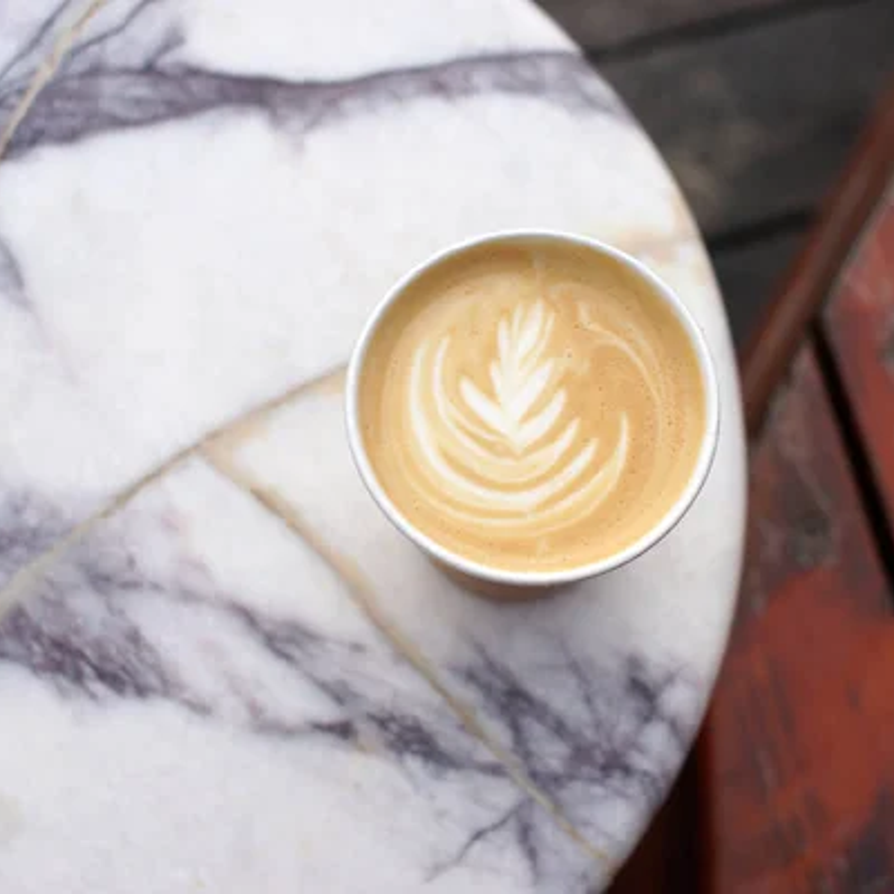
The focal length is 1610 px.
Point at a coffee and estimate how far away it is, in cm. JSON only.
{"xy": [533, 405], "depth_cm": 39.3}
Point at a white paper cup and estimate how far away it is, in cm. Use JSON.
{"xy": [499, 575], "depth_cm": 36.8}
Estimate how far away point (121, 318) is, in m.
0.422
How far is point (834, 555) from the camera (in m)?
0.559
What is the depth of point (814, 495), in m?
0.567
